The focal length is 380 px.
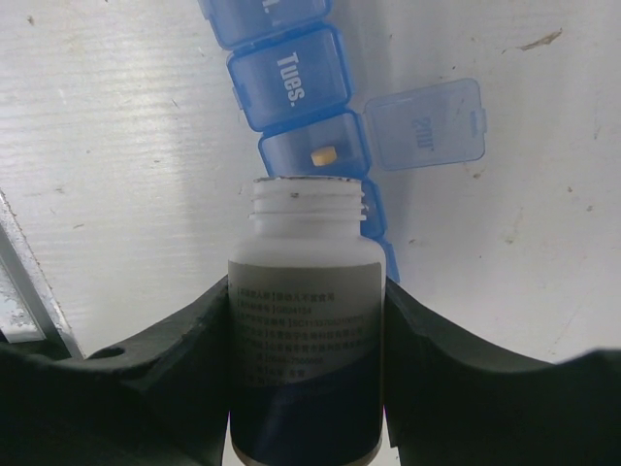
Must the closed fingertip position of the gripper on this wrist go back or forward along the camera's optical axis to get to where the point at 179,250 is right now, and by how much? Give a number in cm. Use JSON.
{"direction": "forward", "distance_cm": 3.4}

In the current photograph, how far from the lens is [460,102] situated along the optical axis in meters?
0.123

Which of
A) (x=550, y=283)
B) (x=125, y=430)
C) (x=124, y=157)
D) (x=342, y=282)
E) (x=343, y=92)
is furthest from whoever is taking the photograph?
(x=550, y=283)

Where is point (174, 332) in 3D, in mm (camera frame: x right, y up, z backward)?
(-32, -22, -87)

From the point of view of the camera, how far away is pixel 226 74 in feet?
0.484

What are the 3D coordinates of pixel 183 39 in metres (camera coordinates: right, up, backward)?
(-0.048, 0.074, -0.141)

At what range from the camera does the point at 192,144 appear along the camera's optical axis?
0.159 metres

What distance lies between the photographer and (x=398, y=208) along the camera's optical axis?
178 millimetres

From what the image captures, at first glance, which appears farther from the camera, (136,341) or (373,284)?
(373,284)

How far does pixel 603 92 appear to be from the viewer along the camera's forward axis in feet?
0.518

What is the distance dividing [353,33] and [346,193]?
0.074 metres

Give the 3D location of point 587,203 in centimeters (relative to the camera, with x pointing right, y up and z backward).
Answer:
(13.4, 1.6, -18.2)

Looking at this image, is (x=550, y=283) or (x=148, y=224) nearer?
(x=148, y=224)

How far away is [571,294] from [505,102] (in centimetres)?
12.0

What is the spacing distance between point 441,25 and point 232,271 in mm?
121

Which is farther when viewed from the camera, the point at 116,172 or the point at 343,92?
the point at 116,172

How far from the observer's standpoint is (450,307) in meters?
0.208

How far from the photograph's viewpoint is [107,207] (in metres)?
0.171

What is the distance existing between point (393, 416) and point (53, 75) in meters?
0.173

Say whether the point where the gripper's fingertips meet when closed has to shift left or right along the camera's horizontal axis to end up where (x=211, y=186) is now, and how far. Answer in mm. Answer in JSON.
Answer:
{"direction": "left", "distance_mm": 44}

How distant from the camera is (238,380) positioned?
0.360 ft

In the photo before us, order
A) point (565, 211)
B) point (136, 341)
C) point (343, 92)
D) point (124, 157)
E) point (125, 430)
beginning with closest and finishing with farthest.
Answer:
point (125, 430) < point (136, 341) < point (343, 92) < point (124, 157) < point (565, 211)

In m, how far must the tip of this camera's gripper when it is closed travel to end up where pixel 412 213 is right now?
0.065

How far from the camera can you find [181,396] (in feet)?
0.252

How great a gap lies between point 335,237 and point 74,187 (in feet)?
0.419

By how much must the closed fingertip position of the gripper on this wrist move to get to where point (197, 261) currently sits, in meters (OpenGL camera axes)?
(-0.055, 0.005, -0.037)
